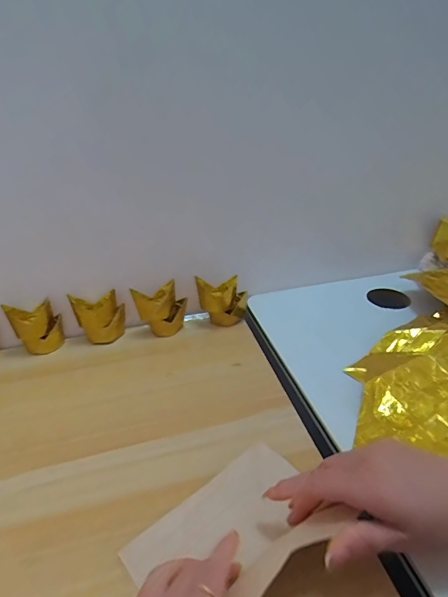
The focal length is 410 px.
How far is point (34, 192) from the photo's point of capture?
70.5cm

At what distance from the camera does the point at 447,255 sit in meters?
0.615

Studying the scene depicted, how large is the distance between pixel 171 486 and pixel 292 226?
0.467 metres

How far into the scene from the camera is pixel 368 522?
0.254 meters

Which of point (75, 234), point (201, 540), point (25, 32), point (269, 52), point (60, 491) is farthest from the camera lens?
point (75, 234)

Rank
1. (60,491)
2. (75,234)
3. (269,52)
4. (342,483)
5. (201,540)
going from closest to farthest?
1. (342,483)
2. (201,540)
3. (60,491)
4. (269,52)
5. (75,234)

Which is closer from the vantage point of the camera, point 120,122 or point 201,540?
point 201,540

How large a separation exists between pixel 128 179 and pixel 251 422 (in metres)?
0.493

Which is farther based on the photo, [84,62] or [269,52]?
[84,62]

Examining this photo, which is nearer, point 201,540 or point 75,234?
point 201,540

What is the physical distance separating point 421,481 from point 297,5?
0.464 meters

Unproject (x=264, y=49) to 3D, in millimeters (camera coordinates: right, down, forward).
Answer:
(49, -306, 499)

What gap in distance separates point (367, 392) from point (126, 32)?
56.8cm

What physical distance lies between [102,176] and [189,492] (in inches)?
22.07

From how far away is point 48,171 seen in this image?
693 mm

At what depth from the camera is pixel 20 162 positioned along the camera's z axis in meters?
0.678

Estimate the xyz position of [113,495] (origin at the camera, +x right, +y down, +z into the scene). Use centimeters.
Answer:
(-9.3, 16.6, 34.3)

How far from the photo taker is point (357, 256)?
2.167 feet

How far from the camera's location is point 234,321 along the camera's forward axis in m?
0.554

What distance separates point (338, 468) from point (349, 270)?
462mm

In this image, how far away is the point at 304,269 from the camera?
0.728 metres

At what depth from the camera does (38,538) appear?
1.025 ft

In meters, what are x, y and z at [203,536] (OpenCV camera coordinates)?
(-0.016, 0.185, 0.315)
